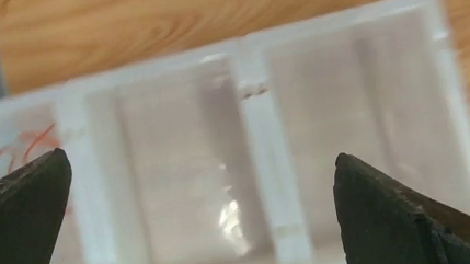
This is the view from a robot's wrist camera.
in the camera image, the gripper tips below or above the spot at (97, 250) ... Above
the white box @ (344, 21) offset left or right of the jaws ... Right by 3.4 inches
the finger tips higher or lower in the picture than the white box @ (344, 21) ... Lower
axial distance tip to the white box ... 5.6 inches
